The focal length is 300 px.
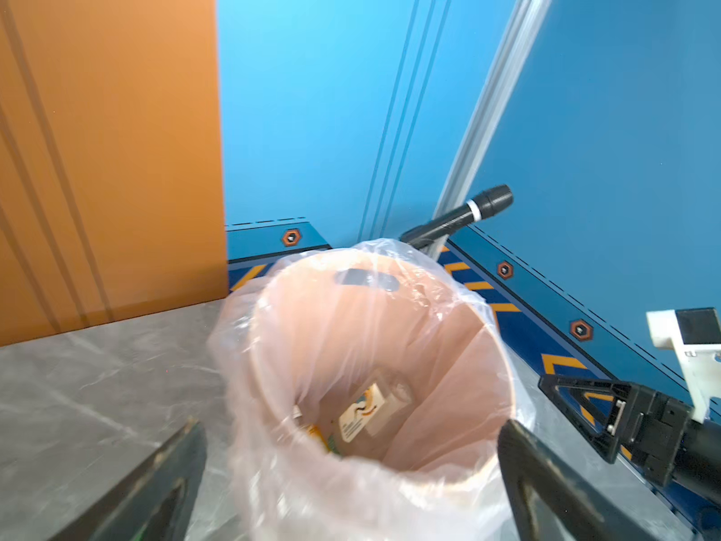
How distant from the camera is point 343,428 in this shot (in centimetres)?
37.5

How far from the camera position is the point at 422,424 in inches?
13.17

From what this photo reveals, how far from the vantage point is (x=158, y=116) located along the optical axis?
0.412 metres

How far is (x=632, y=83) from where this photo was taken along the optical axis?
53.0 cm

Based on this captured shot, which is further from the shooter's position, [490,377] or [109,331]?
[109,331]

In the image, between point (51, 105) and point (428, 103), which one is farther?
point (428, 103)

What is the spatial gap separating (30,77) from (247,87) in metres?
0.243

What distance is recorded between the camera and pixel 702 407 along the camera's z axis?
26.3cm

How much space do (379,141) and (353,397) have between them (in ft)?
1.572

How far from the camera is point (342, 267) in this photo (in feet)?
1.144

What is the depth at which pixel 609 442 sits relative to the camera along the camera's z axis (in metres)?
0.264

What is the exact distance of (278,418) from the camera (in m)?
0.183

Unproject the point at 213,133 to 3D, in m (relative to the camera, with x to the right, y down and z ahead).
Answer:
(-0.229, -0.200, 0.462)

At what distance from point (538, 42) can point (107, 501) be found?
86.6 cm

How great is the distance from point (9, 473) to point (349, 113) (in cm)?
67.6

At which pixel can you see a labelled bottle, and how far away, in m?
[366,411], 0.365 m

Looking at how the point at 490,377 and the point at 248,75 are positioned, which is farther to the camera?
the point at 248,75

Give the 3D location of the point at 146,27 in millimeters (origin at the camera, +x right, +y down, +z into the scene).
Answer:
(-261, -277, 358)
